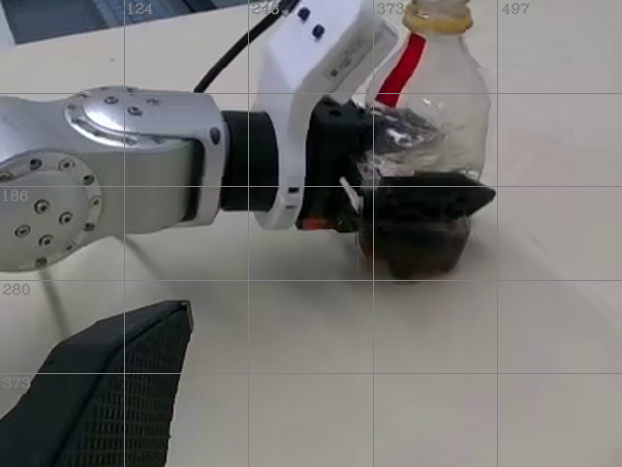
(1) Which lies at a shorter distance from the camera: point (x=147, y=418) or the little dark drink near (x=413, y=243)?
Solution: point (x=147, y=418)
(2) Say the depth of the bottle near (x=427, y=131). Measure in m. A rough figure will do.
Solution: 0.33 metres
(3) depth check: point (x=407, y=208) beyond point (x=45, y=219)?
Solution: yes
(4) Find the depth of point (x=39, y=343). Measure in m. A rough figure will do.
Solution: 0.34 metres
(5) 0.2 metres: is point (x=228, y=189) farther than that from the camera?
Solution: yes
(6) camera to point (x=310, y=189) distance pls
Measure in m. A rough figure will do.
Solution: 0.33 metres
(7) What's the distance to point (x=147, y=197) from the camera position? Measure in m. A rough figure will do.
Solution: 0.30 metres
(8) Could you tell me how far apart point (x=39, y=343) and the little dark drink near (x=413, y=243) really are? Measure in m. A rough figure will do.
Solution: 0.20 metres
